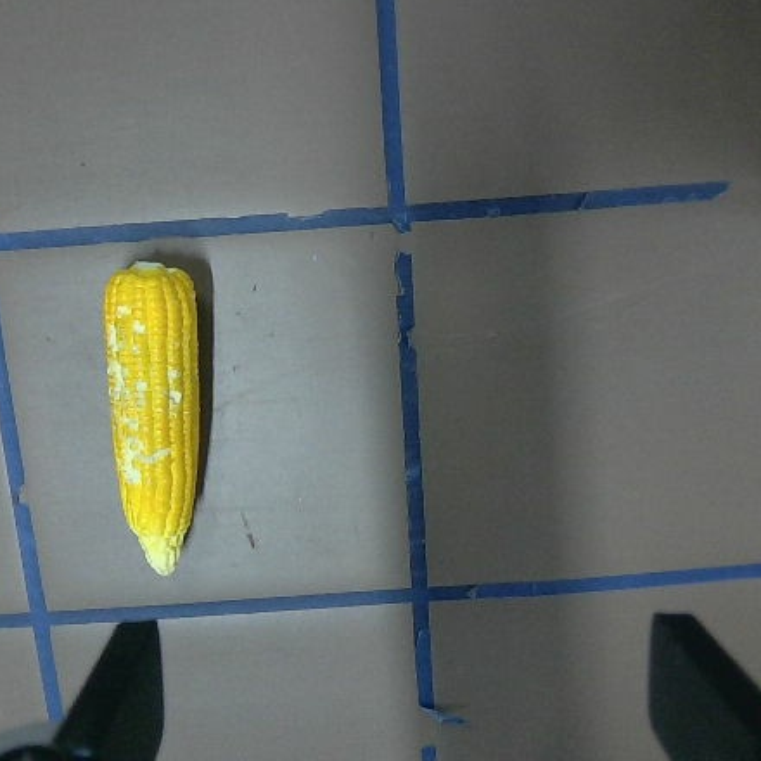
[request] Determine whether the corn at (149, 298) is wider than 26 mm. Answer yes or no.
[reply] Yes.
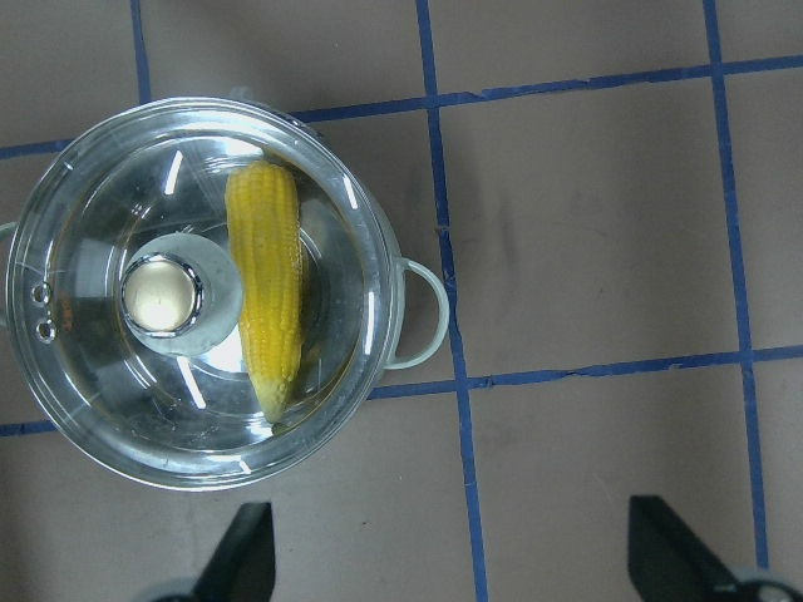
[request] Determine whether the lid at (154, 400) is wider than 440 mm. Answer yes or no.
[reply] No.
